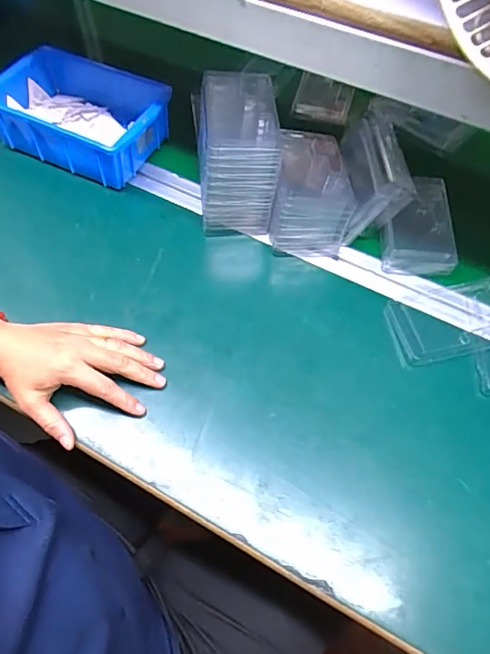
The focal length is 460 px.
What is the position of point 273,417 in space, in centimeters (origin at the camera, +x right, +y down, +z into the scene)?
(2.6, 8.8, 43.8)

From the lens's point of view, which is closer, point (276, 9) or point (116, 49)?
point (276, 9)

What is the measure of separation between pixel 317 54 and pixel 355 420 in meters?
0.31

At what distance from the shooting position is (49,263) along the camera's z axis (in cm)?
52.0

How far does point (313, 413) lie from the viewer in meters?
0.44

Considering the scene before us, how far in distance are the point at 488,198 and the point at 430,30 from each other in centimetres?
33.1

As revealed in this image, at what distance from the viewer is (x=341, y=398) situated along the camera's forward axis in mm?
446

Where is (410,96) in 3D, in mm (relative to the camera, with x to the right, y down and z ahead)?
(125, -175, 380)

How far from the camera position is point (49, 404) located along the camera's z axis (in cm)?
41.0

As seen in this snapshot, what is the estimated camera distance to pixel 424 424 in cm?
43.8

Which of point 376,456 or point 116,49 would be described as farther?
point 116,49

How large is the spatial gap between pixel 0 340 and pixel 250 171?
29.0 cm

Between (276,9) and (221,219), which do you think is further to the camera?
(221,219)

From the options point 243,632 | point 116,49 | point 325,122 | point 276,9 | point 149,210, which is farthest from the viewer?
point 116,49

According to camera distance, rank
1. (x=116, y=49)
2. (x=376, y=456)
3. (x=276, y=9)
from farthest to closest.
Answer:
1. (x=116, y=49)
2. (x=376, y=456)
3. (x=276, y=9)

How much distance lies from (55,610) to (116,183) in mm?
468

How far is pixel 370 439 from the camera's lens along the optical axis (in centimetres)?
42.7

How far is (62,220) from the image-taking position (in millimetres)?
549

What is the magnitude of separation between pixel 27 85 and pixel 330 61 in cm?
42.0

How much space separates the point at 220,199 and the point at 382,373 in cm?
24.5

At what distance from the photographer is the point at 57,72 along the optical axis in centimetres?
62.2

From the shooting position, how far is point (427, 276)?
0.52 m

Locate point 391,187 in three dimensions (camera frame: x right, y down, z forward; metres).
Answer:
(0.147, -0.139, 0.494)
